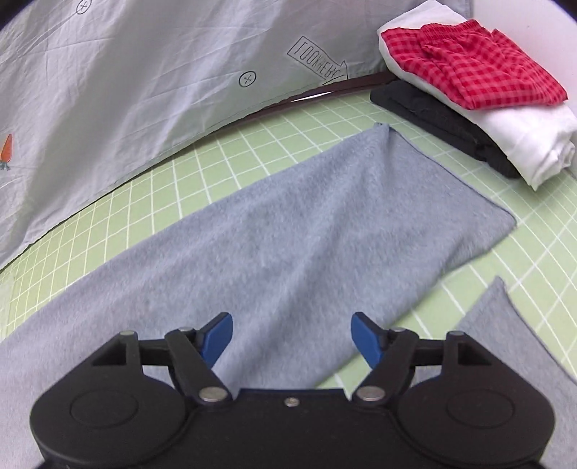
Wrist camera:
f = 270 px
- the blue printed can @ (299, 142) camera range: Not in view
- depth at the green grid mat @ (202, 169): 34.8 centimeters
